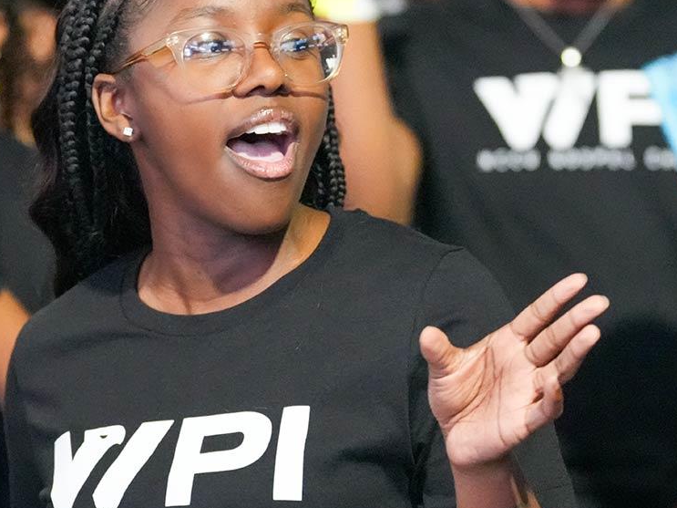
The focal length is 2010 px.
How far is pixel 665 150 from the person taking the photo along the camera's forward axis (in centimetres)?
384

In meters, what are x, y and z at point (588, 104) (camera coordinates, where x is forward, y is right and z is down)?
(3.87, 0.48, -0.29)

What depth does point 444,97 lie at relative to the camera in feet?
12.7

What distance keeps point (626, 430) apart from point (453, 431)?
5.23ft

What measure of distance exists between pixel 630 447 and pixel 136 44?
1.50 meters

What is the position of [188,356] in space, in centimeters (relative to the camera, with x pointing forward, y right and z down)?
(257, -19, 13)

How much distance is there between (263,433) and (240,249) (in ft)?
1.01

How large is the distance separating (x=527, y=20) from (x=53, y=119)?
136 cm

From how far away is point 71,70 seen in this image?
2839 mm

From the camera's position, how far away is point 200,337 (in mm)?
2583

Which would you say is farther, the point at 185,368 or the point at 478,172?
the point at 478,172

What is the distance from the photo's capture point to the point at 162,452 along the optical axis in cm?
251

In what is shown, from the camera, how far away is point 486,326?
244 cm

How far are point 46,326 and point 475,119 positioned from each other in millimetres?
1347

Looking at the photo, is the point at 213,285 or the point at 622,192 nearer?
the point at 213,285

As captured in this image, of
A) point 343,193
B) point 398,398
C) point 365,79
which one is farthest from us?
point 365,79

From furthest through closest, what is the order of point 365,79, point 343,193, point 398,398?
point 365,79, point 343,193, point 398,398

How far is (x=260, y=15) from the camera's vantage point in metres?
2.59

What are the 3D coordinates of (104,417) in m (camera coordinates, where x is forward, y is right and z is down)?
(2.59, -0.30, 0.21)

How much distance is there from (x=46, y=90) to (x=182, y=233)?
37 centimetres

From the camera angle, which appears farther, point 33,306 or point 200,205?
point 33,306

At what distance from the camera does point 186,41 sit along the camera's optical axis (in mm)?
2596

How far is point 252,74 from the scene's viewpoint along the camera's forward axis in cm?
256
